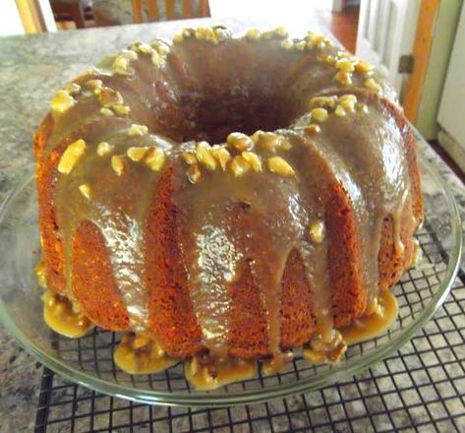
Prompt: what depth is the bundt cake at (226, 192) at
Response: It's 0.465 m away.

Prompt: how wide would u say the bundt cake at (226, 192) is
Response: 0.233 m wide.

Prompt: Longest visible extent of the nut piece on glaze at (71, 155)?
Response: I'd say 0.024 m.

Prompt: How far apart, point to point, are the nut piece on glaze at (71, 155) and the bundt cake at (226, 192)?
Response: Looks like 0.102 m.

